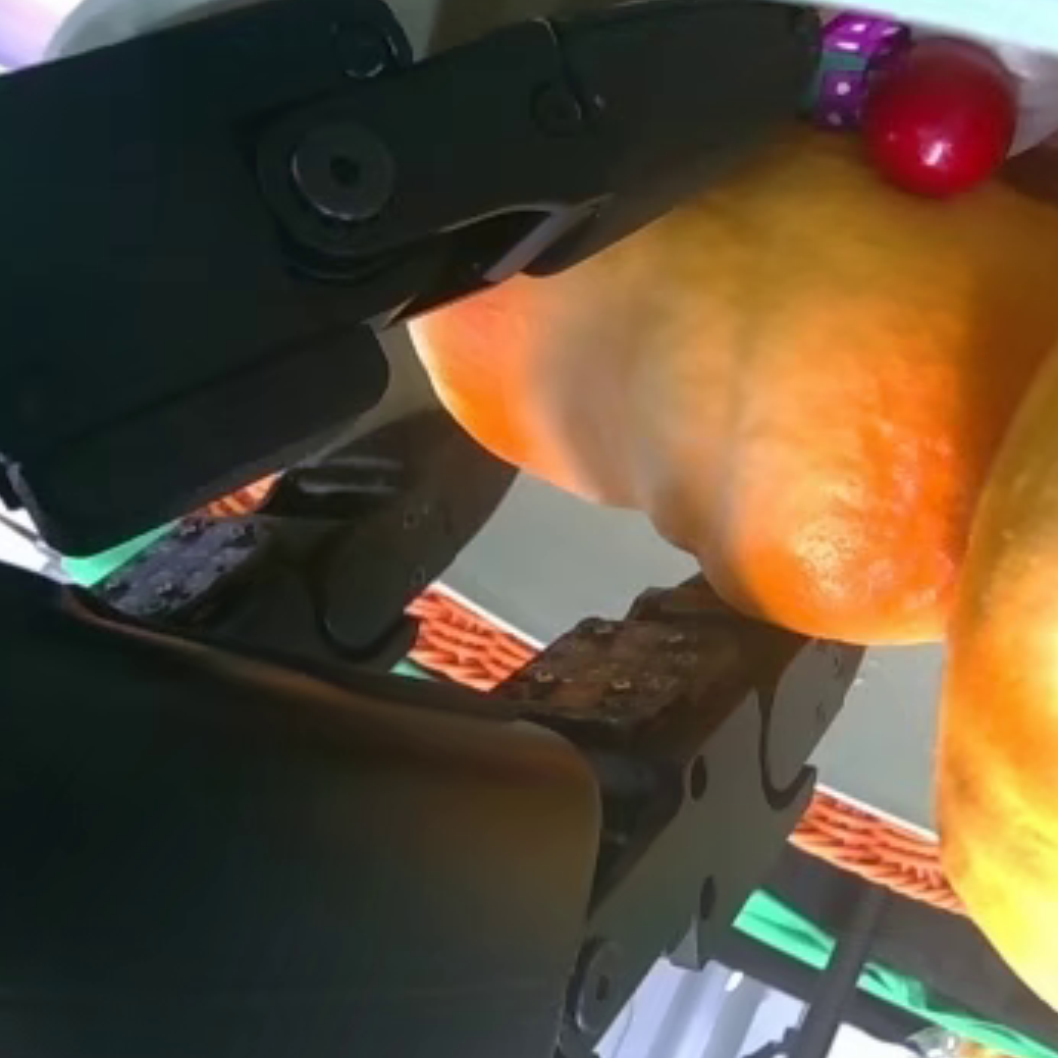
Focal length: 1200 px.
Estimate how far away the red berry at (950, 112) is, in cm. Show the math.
Physical size ≈ 1.3 cm
Endpoints: (886, 177), (999, 64)
Size in pixels = √((999 − 886)² + (177 − 64)²) = 160 px
Depth = focal length × physical size / size in pixels = 1200 × 1.3 / 160 = 9.8 cm
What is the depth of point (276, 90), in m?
0.077
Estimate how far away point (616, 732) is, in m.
0.100
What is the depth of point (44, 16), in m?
0.256
